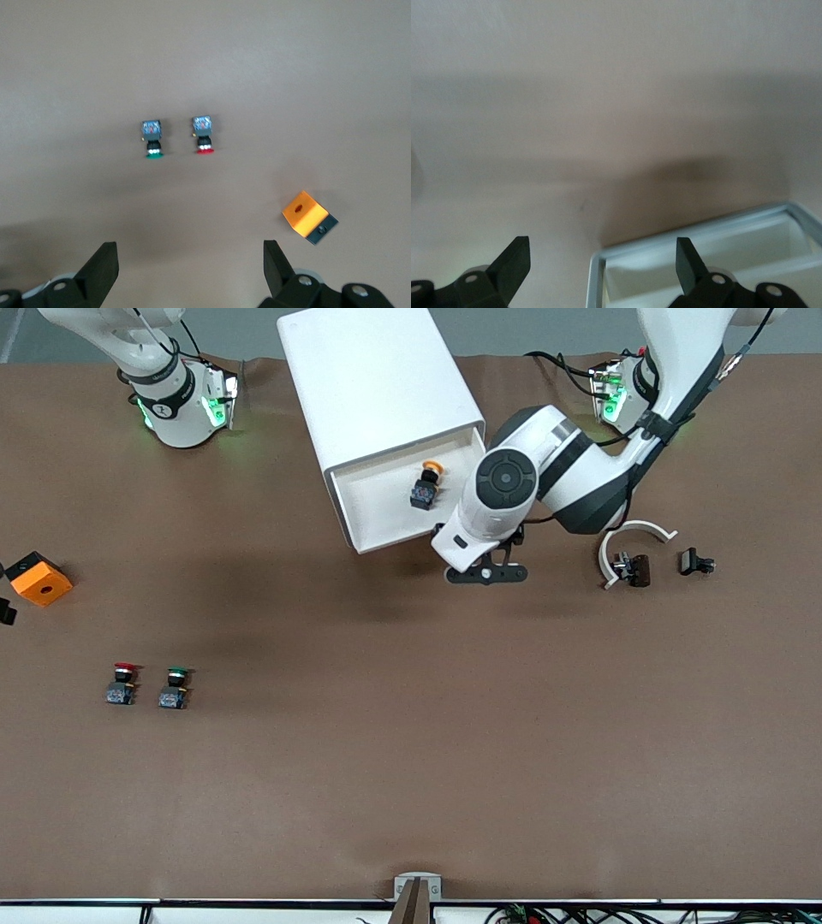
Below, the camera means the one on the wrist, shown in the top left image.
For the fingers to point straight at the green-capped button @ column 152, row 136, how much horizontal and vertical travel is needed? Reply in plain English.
9.6 centimetres to the left and 5.6 centimetres up in the gripper's own frame.
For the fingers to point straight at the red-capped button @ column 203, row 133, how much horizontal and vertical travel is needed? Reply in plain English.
0.8 centimetres to the right and 6.4 centimetres up in the gripper's own frame.
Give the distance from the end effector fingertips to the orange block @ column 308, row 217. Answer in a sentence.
It measures 40.0 centimetres.
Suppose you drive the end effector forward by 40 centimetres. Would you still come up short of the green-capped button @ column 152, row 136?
no
